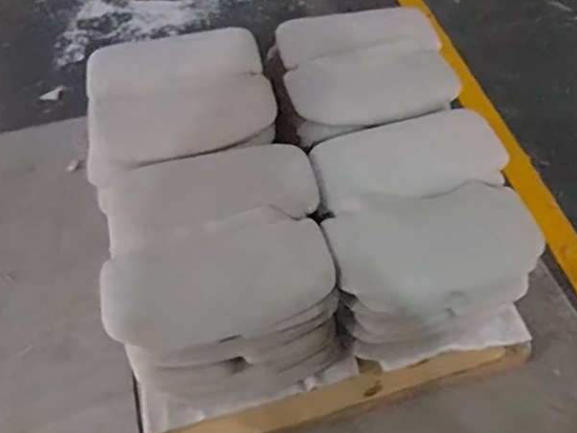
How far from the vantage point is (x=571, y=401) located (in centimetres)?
152.1

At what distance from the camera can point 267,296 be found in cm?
115.1

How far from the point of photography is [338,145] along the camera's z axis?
1442 mm

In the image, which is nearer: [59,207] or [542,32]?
[59,207]

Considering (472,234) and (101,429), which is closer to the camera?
(472,234)

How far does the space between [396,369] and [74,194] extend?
118.2 cm

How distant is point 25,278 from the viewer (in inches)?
64.61

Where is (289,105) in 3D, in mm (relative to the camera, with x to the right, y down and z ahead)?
(2, -287, 1467)

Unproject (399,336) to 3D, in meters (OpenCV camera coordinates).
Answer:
(0.249, 0.269, 1.286)

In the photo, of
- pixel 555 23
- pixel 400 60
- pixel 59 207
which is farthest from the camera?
pixel 555 23

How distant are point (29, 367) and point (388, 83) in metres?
1.24

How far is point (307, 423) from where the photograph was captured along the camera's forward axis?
137.9 centimetres

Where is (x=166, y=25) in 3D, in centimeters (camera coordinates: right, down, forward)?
(-52.6, -82.5, 245.2)

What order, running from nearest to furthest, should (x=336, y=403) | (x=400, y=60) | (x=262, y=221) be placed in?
(x=262, y=221) < (x=336, y=403) < (x=400, y=60)

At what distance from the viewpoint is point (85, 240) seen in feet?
5.67

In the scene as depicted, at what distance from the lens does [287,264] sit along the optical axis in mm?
1186

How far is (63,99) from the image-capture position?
220.3cm

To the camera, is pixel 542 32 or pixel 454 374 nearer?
pixel 454 374

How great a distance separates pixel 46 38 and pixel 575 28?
2341 mm

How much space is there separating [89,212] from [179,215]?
0.74m

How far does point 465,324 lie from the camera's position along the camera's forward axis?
135.2 cm

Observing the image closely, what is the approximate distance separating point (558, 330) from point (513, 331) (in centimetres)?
28.0

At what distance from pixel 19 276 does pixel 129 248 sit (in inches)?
25.90
